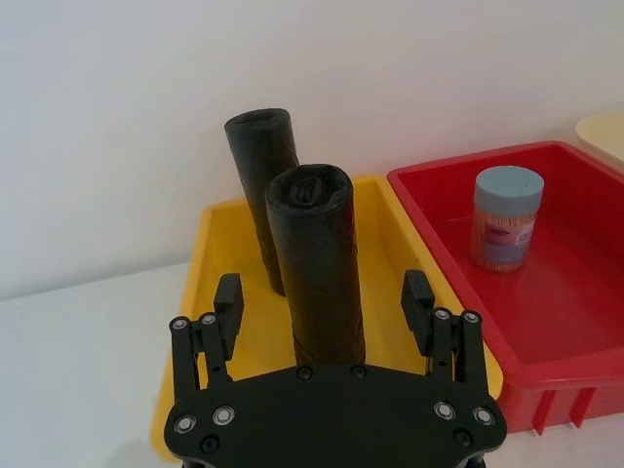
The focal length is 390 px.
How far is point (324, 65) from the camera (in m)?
0.350
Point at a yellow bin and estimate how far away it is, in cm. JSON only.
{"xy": [391, 248], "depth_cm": 35.8}
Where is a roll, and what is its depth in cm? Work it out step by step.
Pixel: (310, 197)
Endpoints: (281, 268), (356, 262)
Size in the image = √((356 − 281)² + (268 − 262)²) = 75 px
Real size ≈ 3.8 cm
Depth = focal length × real size ÷ size in the image = 390 × 3.8 ÷ 75 = 19.8 cm
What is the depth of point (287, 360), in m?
0.303
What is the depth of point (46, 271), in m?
0.442
